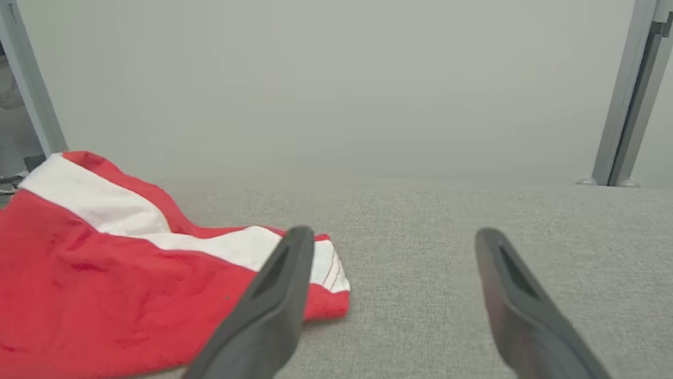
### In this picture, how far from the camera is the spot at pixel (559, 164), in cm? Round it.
Somewhere near 64 centimetres.

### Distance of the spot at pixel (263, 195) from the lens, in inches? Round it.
About 16 inches from the camera.

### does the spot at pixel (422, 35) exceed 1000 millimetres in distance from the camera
No.

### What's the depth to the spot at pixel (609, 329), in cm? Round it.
Close to 21 centimetres.

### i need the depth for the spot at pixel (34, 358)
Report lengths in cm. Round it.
Close to 23 centimetres.

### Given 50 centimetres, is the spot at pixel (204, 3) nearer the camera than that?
No.

